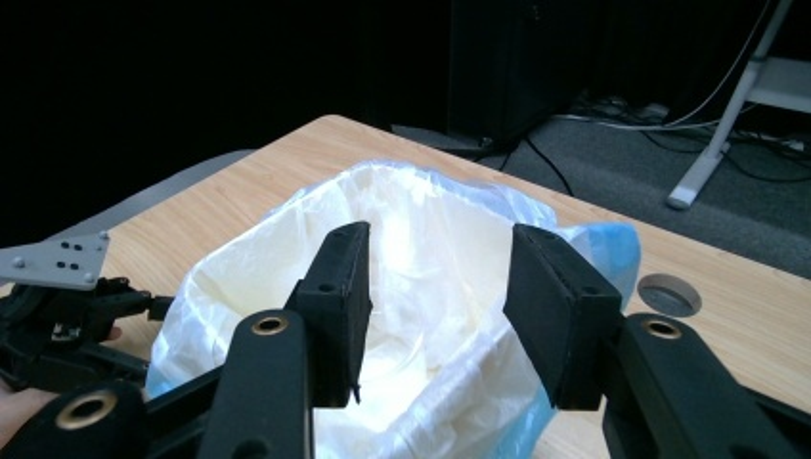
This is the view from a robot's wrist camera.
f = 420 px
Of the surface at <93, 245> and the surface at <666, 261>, the surface at <666, 261> is lower.
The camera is 30.2 centimeters above the table.
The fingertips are 22.1 centimeters off the table.
